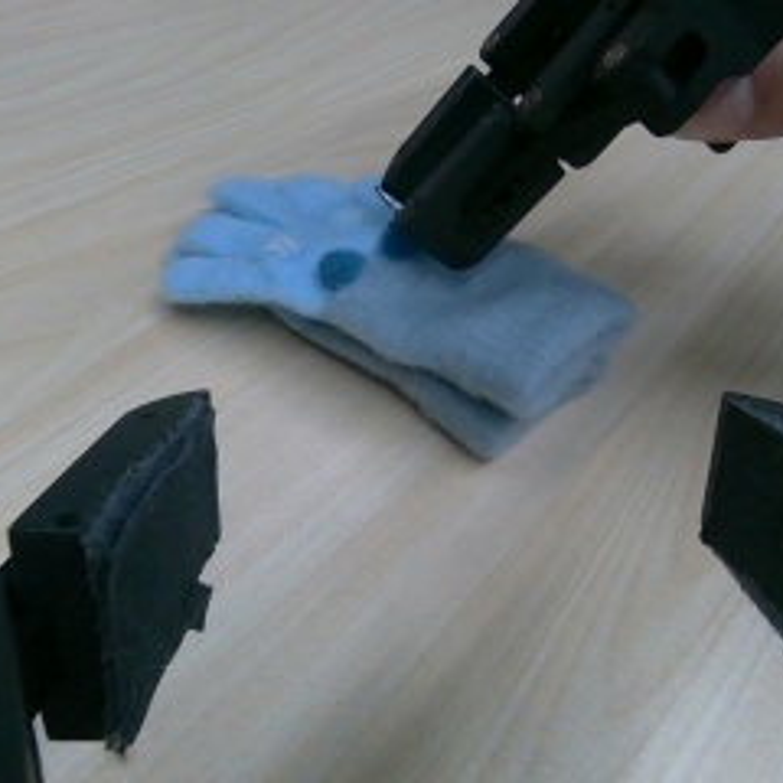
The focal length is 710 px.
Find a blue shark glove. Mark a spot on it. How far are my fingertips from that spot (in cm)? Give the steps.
Where the fingertips would meet: at (461, 438), depth ≈ 11.4 cm
Blue shark glove: at (504, 331), depth ≈ 18.6 cm
Forward = object depth − fingertip depth = 18.6 − 11.4 = 7.2 cm
Right of the fingertips ≈ 1.7 cm
Down from the fingertips ≈ -2.3 cm
Distance = √(forward² + right² + down²) = √(7.2² + 1.7² + (-2.3)²) = 7.7 cm
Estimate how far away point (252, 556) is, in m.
0.16
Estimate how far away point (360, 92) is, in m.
0.33
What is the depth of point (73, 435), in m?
0.17
